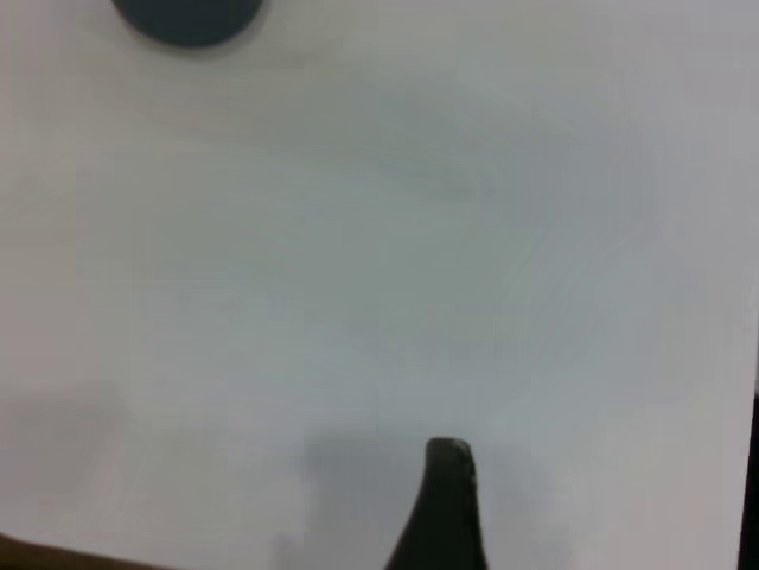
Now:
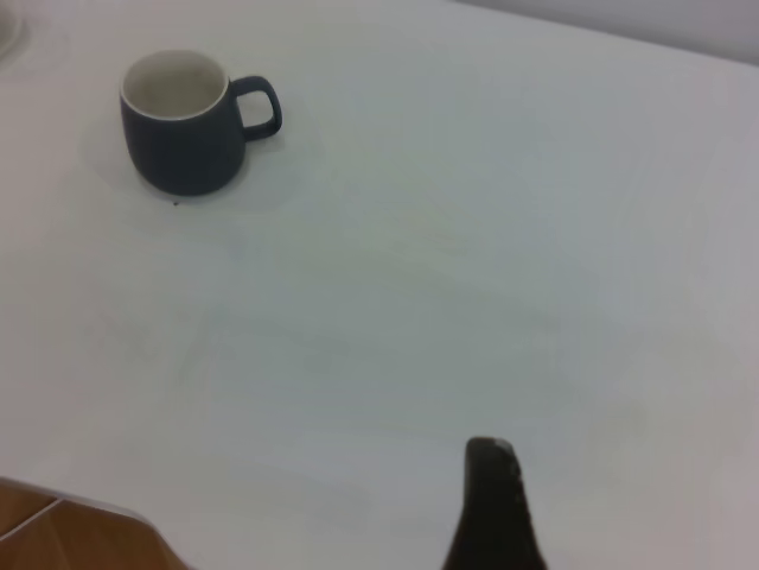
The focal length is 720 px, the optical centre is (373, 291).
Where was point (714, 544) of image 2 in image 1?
[619, 472]
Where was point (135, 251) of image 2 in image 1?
out of view
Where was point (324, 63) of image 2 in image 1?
out of view
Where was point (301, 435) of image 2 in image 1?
[137, 360]
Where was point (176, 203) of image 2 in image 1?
out of view
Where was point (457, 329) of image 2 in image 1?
[342, 212]
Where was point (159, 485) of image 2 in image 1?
out of view
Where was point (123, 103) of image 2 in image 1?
out of view
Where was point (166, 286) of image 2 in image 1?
out of view
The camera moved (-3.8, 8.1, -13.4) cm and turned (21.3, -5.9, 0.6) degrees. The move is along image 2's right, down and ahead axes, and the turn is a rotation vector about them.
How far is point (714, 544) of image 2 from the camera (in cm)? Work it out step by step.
In image 1: (619, 472)
Lens distortion: small
Corrected for the turn = (619, 472) rotated by (-21.3, 5.9, -0.6) degrees = (768, 818)
Parallax in y = 818 - 544 = 274 px
Pixels from centre = 818 - 291 = 527 px
Depth = (focal length · move down - pixels from centre · move ahead) / parallax = (720 · 8.1 - 527 · (-13.4)) / 274 = (5832 - (-7061.8)) / 274 = 12893.8 / 274 = 47.1 cm
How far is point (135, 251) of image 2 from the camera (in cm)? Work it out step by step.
In image 1: out of view, so can't triangulate
Estimated depth ≈ 56.8 cm
